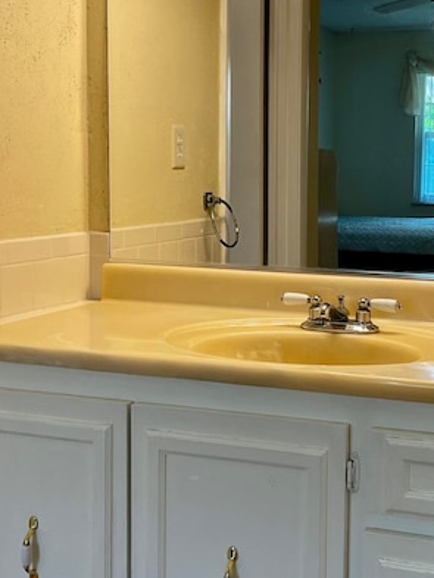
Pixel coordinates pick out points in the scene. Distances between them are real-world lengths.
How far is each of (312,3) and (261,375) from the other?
0.88 metres

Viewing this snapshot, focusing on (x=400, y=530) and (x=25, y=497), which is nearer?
(x=400, y=530)

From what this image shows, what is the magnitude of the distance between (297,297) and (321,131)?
0.37 metres

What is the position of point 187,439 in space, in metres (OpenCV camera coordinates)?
(-0.05, 0.25, 1.55)

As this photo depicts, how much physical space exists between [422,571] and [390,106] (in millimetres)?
919

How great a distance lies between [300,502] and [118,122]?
3.45ft

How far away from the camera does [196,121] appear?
2.10 meters

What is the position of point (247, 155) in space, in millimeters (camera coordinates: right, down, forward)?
(69, -296, 2042)

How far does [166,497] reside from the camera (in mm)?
1578

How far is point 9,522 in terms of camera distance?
1.73 meters

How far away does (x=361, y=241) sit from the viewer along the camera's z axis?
1.94m

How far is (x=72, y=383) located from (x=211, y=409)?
265 mm

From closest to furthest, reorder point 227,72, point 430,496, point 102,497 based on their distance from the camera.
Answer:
point 430,496 < point 102,497 < point 227,72

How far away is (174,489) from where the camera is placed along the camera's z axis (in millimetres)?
1572

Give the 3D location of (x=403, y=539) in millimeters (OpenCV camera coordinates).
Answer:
(285, 381, 1409)

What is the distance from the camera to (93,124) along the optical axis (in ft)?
7.12

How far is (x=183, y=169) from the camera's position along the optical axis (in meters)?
2.12

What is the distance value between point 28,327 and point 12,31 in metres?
0.61

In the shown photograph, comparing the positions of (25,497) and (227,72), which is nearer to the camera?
(25,497)

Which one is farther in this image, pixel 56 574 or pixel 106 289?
pixel 106 289

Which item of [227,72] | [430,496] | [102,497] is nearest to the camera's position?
[430,496]

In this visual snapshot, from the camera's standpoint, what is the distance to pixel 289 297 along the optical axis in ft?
6.10

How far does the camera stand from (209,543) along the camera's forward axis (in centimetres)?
155
